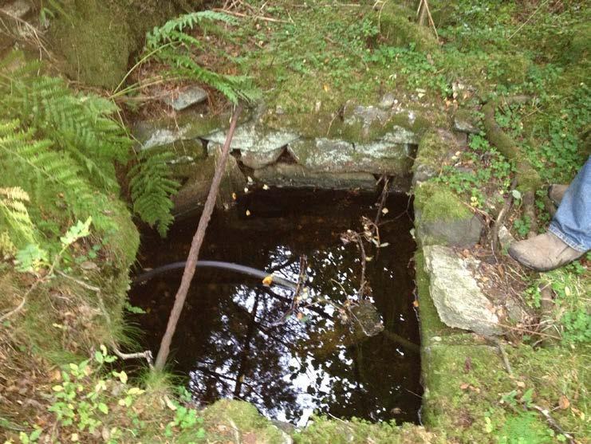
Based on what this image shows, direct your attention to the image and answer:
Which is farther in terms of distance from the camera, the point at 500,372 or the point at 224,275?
the point at 224,275

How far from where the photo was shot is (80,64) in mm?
3389

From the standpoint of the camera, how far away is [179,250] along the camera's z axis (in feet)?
13.5

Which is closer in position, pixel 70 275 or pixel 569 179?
pixel 70 275

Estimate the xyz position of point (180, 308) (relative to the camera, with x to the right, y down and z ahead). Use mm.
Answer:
(-823, 617, 2934)

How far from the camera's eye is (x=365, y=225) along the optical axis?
4.39 meters

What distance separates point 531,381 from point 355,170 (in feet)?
8.80

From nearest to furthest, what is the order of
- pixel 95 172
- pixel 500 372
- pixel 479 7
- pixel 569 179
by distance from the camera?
1. pixel 500 372
2. pixel 95 172
3. pixel 569 179
4. pixel 479 7

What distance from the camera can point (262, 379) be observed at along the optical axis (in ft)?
10.8

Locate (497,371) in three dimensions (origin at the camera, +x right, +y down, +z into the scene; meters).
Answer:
(1.33, 0.98, 2.69)

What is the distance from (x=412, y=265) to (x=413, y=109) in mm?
1554

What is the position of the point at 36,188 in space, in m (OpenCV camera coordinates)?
(-1.61, -0.21, 2.55)

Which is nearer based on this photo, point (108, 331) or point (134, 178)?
point (108, 331)

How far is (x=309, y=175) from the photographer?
4.67 m

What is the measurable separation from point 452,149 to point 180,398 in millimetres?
3225

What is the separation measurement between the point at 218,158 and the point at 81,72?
1.43 meters

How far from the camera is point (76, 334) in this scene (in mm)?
2611

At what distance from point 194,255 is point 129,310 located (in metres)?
0.86

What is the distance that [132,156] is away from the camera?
3699 mm

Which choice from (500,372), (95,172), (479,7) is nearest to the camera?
(500,372)

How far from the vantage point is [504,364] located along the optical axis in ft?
9.00

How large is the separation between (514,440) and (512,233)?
1.77 m

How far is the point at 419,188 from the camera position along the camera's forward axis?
380cm
